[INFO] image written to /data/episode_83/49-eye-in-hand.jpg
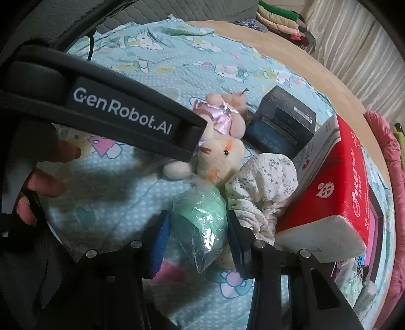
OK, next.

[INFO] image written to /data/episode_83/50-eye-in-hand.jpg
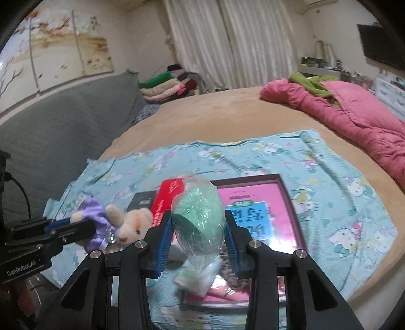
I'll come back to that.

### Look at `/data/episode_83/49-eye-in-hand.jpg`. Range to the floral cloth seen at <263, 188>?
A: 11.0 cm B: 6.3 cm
A

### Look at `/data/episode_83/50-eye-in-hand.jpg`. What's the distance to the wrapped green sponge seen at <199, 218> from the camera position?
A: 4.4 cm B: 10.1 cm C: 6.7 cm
B

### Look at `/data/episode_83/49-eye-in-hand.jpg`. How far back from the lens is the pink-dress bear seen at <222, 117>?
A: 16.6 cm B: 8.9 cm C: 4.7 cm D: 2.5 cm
A

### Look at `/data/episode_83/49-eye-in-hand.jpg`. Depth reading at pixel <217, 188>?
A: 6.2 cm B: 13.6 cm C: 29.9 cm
B

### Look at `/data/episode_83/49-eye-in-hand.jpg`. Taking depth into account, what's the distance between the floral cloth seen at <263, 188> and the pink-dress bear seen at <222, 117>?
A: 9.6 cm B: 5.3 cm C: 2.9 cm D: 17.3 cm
A

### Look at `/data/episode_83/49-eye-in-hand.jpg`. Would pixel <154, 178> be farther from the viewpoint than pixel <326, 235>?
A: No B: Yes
B

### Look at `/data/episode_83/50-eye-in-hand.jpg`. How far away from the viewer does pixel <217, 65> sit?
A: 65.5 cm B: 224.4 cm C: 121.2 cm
B

